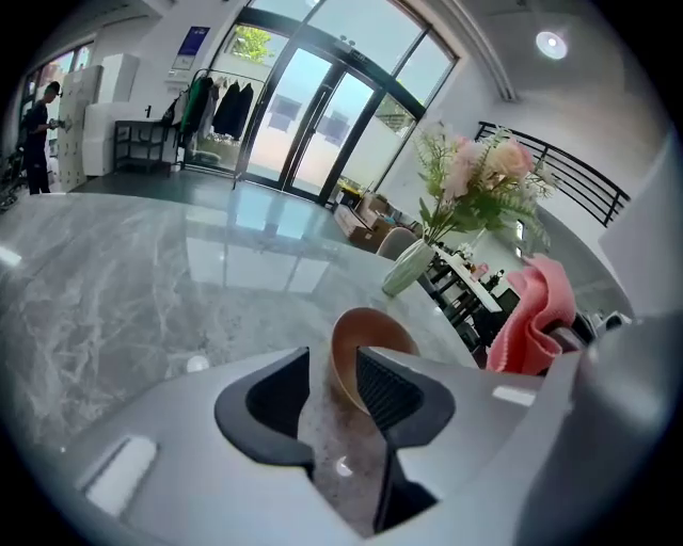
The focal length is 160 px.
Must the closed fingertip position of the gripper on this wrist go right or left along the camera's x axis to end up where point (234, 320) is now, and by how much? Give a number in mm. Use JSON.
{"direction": "left", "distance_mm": 114}

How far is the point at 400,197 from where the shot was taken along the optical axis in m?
3.156

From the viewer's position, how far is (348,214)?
2571 mm

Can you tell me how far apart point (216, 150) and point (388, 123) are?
3.016m

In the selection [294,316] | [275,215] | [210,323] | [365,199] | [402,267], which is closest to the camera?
[210,323]

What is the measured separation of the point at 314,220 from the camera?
2370 mm

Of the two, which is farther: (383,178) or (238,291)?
(383,178)

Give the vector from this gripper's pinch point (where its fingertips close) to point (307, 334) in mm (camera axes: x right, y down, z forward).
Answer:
(-39, 22, 66)

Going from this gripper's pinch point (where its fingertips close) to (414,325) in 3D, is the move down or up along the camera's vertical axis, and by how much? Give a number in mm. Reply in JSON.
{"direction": "down", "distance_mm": 54}

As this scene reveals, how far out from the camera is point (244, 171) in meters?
2.190

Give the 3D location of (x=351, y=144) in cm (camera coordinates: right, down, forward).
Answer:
(29.0, -217.1, 239.4)

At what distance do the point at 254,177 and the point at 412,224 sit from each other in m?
3.206

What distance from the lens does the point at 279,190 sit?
260.5cm

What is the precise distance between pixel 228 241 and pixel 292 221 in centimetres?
197.4

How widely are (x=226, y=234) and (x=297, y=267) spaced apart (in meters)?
0.133

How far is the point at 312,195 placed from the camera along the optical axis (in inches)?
112.64

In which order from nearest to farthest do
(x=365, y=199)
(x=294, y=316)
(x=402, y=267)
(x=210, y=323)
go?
(x=210, y=323)
(x=294, y=316)
(x=402, y=267)
(x=365, y=199)

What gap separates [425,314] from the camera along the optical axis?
324mm

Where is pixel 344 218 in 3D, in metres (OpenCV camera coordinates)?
(0.152, -0.852, 2.631)

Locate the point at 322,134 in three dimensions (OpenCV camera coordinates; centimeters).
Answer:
(-20.0, -220.2, 219.4)

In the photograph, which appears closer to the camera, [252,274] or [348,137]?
[252,274]

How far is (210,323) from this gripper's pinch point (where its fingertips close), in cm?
13.5

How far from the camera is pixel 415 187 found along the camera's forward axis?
10.055ft

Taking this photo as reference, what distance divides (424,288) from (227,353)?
924 millimetres

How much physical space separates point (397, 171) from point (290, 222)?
2.308 meters

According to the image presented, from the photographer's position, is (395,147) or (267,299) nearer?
(267,299)

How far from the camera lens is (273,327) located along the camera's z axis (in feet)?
0.536
